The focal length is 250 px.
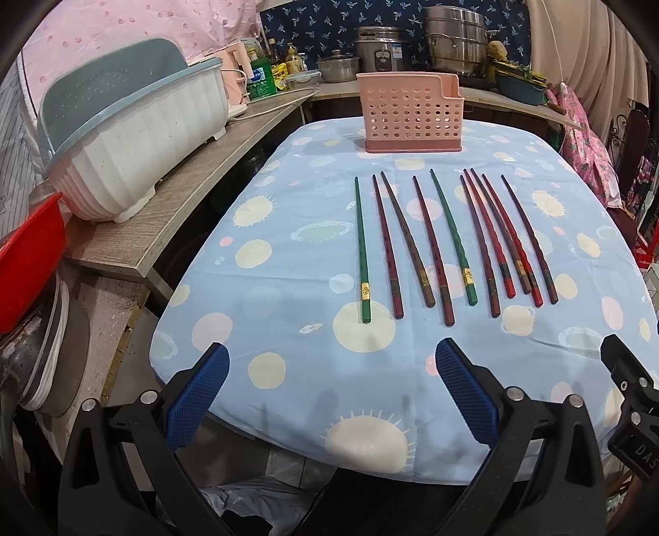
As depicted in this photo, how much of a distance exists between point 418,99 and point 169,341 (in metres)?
0.495

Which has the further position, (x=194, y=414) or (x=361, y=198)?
(x=361, y=198)

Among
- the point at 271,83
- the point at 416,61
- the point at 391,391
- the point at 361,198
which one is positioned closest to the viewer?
the point at 391,391

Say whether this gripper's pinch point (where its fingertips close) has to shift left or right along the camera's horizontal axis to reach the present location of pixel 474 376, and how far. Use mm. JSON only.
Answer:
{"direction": "right", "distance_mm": 52}

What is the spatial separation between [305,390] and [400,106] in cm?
42.2

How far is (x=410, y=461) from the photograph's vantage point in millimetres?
137

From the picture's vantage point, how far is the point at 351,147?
1.470 feet

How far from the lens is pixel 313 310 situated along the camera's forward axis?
23.4 cm

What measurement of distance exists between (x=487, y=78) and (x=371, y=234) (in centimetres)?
105.7

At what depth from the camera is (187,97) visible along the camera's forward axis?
0.325 meters

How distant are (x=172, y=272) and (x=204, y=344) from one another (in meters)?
0.482

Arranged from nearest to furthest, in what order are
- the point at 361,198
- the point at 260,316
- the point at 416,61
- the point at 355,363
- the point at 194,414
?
the point at 194,414 < the point at 355,363 < the point at 260,316 < the point at 361,198 < the point at 416,61

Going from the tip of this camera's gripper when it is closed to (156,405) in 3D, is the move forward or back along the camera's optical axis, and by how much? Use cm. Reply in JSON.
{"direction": "back", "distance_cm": 7.2}

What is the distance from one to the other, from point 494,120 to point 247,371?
110.0 centimetres

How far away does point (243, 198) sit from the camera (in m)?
0.391

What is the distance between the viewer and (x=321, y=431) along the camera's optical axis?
16.1 cm

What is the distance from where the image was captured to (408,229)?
27.6 centimetres

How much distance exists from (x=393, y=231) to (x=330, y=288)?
101 mm

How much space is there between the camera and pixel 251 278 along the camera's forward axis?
0.896ft

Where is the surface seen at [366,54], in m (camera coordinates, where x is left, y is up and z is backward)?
(-0.154, 0.909, -0.792)

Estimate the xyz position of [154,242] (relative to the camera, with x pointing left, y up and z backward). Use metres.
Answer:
(0.209, 0.030, -0.248)

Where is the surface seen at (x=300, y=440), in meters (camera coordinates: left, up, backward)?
(0.023, -0.134, -0.163)

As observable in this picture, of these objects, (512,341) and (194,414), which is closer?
(194,414)

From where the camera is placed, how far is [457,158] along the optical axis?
37.2 cm

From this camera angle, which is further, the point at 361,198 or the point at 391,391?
the point at 361,198

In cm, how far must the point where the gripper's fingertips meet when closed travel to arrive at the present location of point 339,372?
7.8

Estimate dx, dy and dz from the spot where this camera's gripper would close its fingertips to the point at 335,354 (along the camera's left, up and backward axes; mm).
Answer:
(-4, -37, -71)
